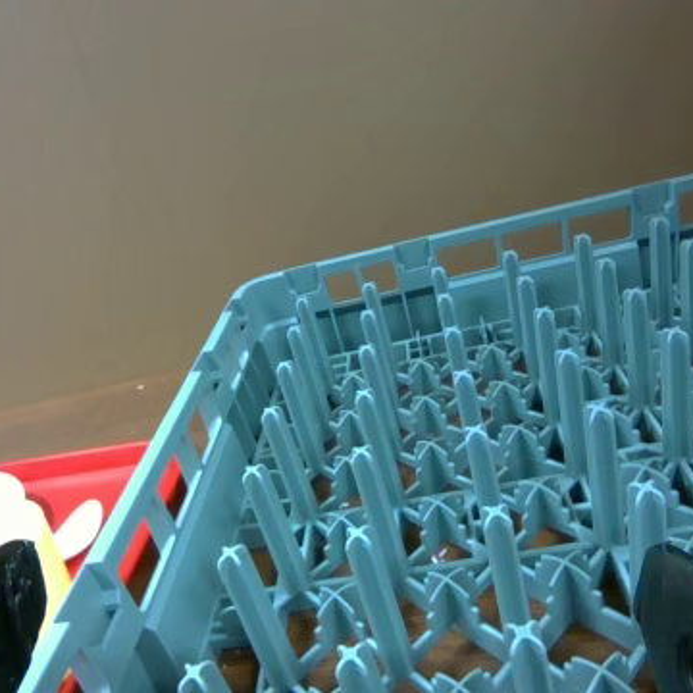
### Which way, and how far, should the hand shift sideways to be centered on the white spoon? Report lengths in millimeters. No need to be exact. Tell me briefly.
Roughly 184 millimetres to the left for the white spoon.

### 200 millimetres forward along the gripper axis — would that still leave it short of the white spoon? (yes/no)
yes

